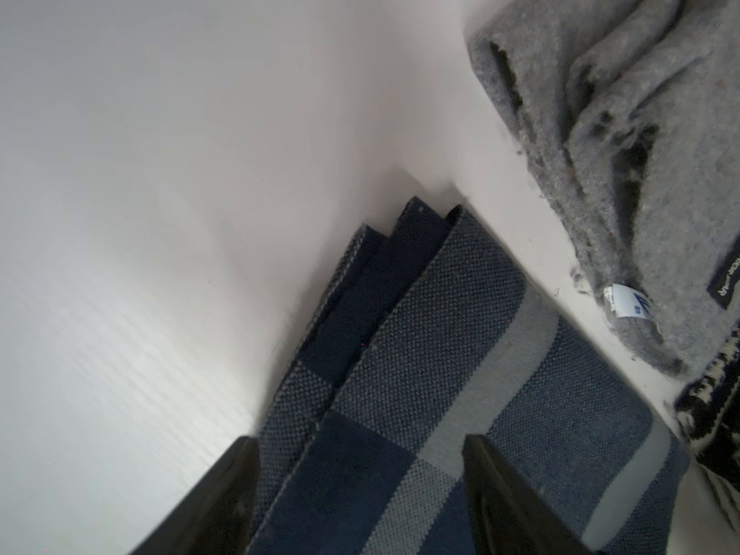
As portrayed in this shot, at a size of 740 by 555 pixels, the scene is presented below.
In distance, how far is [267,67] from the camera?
130 mm

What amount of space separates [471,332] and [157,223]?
0.148 metres

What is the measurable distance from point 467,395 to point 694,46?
175 mm

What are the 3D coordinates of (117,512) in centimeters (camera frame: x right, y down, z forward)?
(-10.6, 9.2, 12.9)

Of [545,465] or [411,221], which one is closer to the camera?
[411,221]

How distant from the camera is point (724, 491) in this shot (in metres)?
0.290

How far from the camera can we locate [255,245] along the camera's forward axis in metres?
0.136

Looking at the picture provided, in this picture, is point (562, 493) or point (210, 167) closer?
point (210, 167)

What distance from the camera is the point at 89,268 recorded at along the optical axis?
0.116 meters

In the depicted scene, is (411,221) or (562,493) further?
(562,493)

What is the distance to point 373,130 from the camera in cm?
14.9

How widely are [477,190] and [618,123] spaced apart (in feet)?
0.208

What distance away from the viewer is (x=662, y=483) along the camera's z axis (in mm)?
221

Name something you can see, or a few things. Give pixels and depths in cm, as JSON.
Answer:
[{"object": "layered cloth", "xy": [476, 384], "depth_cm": 16.3}]

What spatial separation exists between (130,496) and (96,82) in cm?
15.5

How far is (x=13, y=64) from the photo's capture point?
0.102 metres

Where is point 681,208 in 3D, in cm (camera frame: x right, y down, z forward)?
(16.0, -3.3, 16.2)

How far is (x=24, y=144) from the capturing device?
0.105 meters
